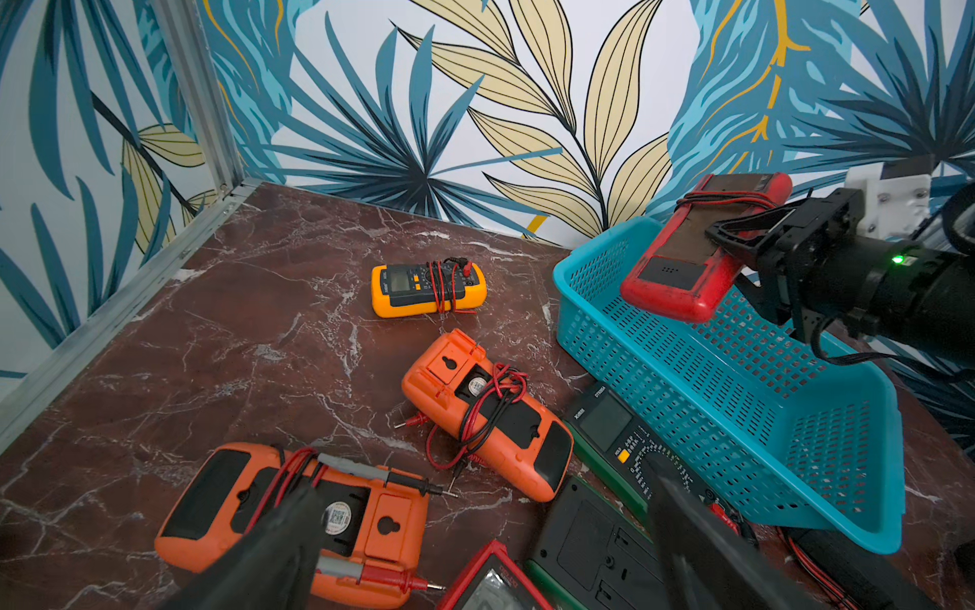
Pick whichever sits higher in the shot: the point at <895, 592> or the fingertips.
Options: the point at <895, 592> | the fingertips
the fingertips
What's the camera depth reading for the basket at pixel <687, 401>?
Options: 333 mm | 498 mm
333 mm
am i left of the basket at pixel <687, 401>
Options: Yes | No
Yes
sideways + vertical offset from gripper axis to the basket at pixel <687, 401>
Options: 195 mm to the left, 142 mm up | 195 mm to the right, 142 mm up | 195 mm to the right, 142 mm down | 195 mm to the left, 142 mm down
195 mm to the right, 142 mm down
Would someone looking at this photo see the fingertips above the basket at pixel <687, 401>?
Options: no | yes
no
